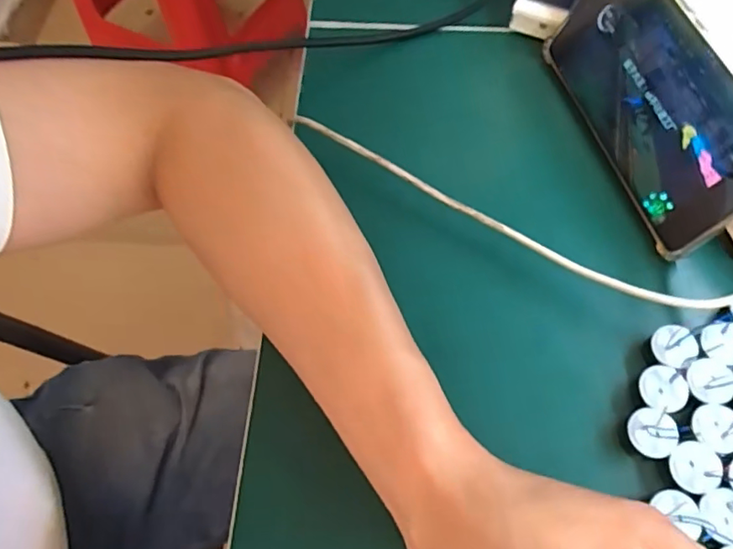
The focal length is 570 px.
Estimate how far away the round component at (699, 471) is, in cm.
25.0
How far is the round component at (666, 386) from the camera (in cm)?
26.6
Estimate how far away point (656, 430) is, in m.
0.256
